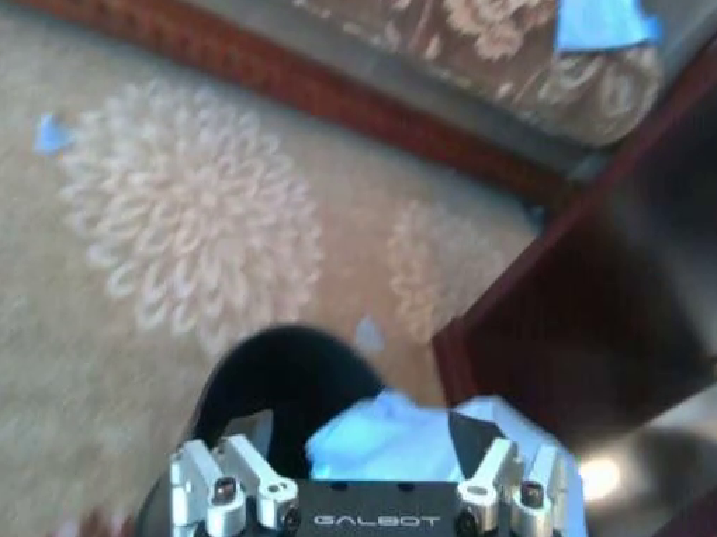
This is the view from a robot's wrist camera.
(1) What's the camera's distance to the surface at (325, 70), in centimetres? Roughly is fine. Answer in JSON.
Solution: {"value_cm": 88}
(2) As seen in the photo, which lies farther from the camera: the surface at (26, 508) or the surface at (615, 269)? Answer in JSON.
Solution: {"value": "surface at (615, 269)"}
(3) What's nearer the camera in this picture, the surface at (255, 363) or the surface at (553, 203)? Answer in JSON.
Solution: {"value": "surface at (255, 363)"}
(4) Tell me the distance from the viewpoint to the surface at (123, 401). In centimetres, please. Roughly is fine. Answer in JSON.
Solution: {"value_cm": 57}
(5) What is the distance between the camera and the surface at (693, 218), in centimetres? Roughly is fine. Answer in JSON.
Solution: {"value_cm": 67}
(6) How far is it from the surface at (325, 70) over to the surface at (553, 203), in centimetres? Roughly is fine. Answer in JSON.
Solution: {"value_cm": 77}
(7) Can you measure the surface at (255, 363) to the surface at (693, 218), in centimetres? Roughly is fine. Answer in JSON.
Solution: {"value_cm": 63}
